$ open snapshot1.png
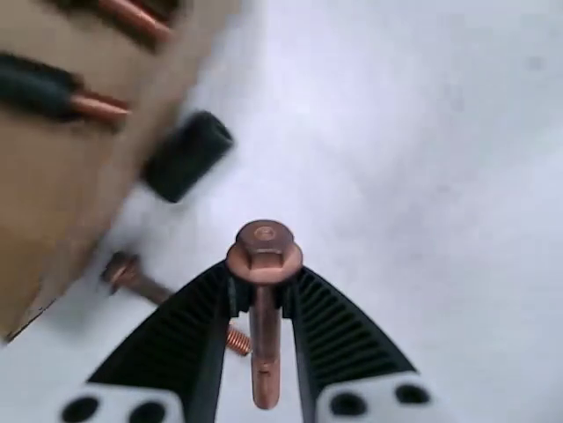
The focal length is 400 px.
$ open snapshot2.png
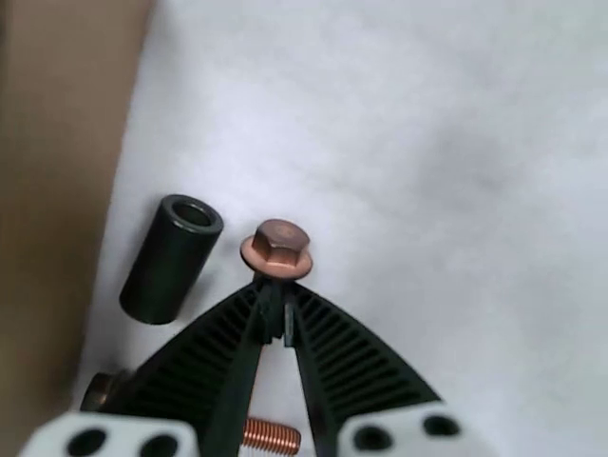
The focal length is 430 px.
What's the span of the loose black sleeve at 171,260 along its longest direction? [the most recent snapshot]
~3.7 cm
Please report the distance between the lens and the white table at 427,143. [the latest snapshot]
~11.2 cm
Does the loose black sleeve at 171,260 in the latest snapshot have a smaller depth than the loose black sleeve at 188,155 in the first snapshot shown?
yes
